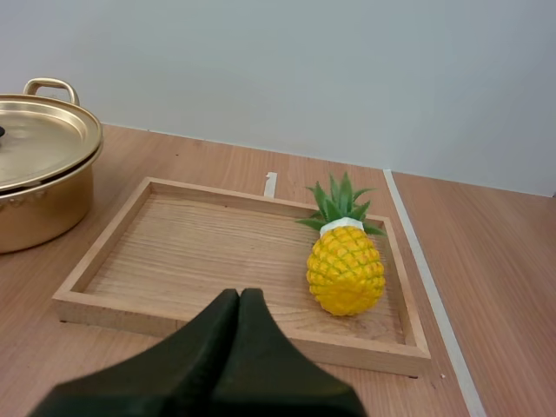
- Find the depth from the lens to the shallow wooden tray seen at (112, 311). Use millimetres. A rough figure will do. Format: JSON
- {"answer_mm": 228}
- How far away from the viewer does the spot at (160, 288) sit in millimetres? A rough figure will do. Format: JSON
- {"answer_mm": 262}
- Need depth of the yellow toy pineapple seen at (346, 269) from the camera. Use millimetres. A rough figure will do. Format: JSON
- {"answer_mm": 235}
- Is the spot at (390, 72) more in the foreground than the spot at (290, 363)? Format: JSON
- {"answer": false}
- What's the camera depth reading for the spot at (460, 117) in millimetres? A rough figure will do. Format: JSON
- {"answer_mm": 443}
